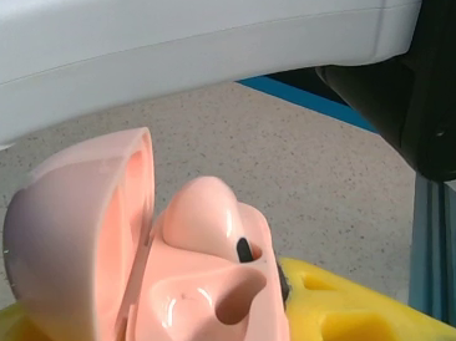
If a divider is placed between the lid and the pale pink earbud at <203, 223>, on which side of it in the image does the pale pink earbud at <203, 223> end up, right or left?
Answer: right
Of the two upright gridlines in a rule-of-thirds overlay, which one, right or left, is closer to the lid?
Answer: left
